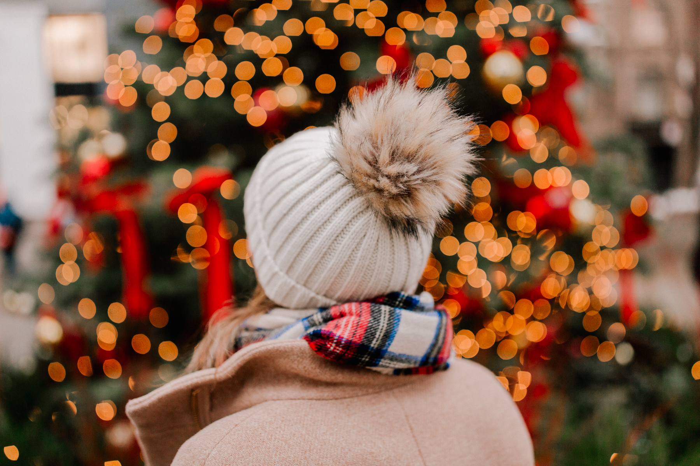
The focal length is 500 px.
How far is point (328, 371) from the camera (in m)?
0.516
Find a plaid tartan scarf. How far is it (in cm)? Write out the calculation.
Location: (364, 332)
Endpoints: (243, 326), (451, 339)
Apparent size = sqrt((451 - 243)^2 + (339 - 326)^2) = 208 px
Physical size: about 21.7 cm
Distance from the camera = focal length * physical size / apparent size = 500 * 21.7 / 208 = 52.2 cm
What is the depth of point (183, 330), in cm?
166.0
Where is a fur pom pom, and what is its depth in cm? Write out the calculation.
Location: (406, 153)
Endpoints: (372, 93), (441, 216)
Apparent size = sqrt((441 - 372)^2 + (216 - 93)^2) = 141 px
Physical size: about 14.4 cm
Distance from the camera = focal length * physical size / apparent size = 500 * 14.4 / 141 = 51.1 cm
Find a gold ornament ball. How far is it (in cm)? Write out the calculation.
Location: (503, 70)
Endpoints: (483, 79), (521, 62)
Apparent size = sqrt((521 - 483)^2 + (79 - 62)^2) = 42 px
Physical size: about 9.4 cm
Distance from the camera = focal length * physical size / apparent size = 500 * 9.4 / 42 = 111.9 cm
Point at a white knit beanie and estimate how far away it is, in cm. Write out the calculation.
Location: (357, 198)
Endpoints: (263, 288), (452, 110)
Apparent size = sqrt((452 - 263)^2 + (288 - 110)^2) = 260 px
Physical size: about 27.4 cm
Distance from the camera = focal length * physical size / apparent size = 500 * 27.4 / 260 = 52.7 cm
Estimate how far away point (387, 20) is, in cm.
144.3
